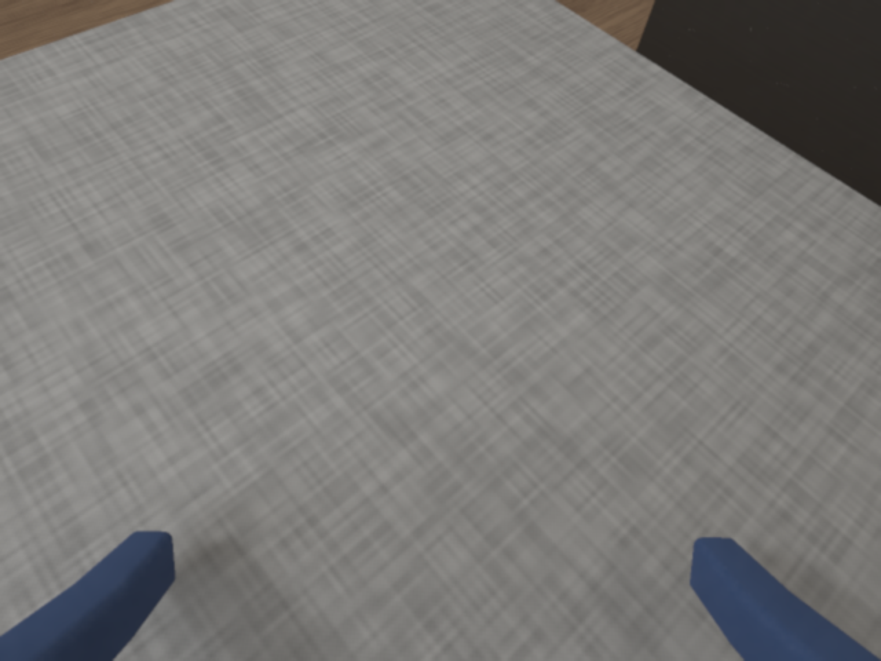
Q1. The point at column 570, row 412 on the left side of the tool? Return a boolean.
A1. false

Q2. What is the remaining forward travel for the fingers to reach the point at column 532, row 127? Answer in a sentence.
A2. The point at column 532, row 127 is 11.1 centimetres ahead.

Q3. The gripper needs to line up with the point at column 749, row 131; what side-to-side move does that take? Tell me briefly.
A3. Roughly 11.4 centimetres right for the point at column 749, row 131.

